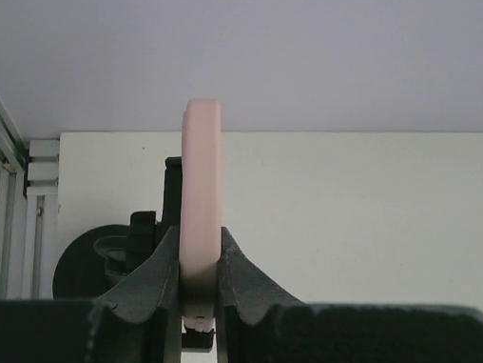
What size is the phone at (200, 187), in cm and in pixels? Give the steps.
True size ≈ 7.8 cm
Endpoints: (200, 99), (200, 332)
Size in pixels = 332 - 99 = 233 px
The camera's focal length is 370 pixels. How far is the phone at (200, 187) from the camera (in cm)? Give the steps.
Distance = focal length · true size / size in pixels = 370 · 7.8 / 233 = 12.4 cm
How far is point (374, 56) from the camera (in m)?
0.359
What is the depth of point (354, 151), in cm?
49.6
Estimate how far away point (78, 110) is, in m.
0.402
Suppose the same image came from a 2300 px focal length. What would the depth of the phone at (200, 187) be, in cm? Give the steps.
Distance = focal length · true size / size in pixels = 2300 · 7.8 / 233 = 77.0 cm
